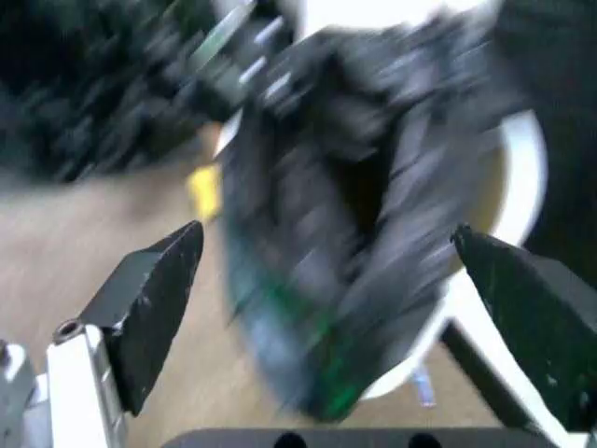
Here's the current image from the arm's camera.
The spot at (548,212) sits 39.0 centimetres from the camera.
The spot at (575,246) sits 37.0 centimetres from the camera.
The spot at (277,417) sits 43.7 centimetres from the camera.
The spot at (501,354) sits 50.7 centimetres from the camera.
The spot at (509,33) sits 37.8 centimetres from the camera.
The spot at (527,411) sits 47.6 centimetres from the camera.
